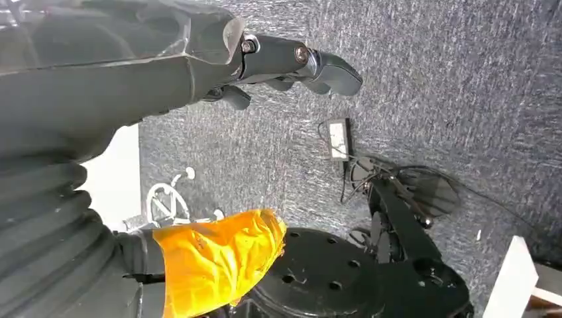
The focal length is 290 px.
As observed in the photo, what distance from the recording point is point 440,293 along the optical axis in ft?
0.897

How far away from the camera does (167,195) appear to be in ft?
3.559

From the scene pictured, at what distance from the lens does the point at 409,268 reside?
302mm

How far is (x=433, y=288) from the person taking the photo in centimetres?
28.0

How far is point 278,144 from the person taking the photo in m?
0.825

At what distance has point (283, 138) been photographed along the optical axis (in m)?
0.812

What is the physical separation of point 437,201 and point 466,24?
0.358 metres

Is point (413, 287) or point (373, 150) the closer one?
point (413, 287)

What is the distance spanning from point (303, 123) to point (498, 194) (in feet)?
1.507

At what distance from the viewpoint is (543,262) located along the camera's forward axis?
535 millimetres

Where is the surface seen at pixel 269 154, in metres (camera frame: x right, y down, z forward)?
(-0.048, -0.018, 0.849)

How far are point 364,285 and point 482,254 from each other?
544 mm

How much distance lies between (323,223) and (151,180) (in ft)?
2.667

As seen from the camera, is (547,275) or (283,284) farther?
(547,275)

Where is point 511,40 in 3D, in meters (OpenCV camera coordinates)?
(0.408, -0.217, 0.505)

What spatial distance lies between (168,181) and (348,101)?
2.676 feet

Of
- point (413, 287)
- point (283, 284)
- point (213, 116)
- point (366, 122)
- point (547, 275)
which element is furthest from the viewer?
point (213, 116)

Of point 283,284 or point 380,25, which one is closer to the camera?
point 283,284

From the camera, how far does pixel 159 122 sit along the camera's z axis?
1.112 metres

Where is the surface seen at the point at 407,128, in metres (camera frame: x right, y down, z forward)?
(0.271, -0.070, 0.629)

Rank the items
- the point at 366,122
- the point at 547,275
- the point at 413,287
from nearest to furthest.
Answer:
1. the point at 413,287
2. the point at 547,275
3. the point at 366,122

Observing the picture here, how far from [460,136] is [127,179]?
124.5 cm

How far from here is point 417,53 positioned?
1.943ft
